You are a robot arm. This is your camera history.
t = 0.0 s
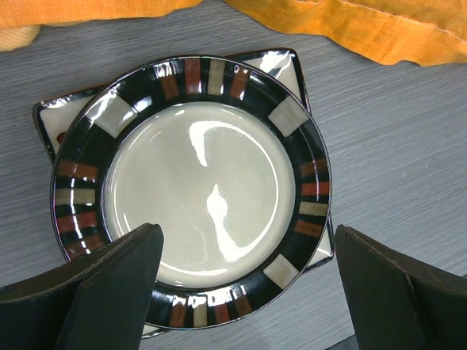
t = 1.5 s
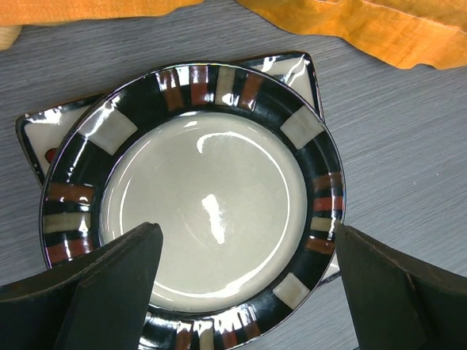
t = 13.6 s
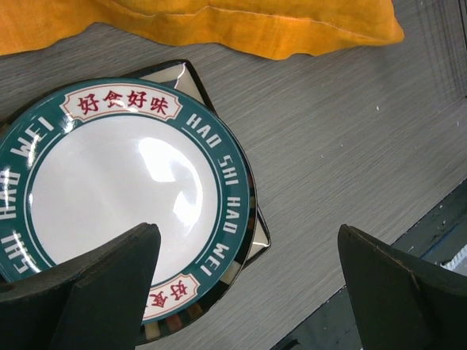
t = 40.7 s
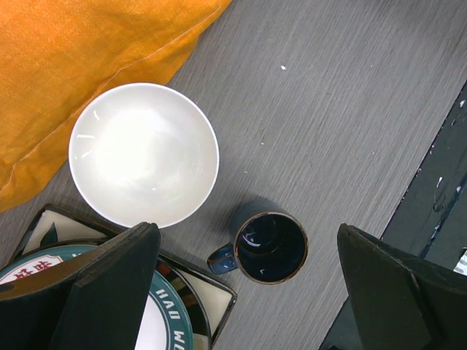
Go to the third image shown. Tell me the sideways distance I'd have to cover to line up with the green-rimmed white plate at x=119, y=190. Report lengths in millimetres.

109 millimetres left

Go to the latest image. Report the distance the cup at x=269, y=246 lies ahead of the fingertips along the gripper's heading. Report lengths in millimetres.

approx. 79 millimetres

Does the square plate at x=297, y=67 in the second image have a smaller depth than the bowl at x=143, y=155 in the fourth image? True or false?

true

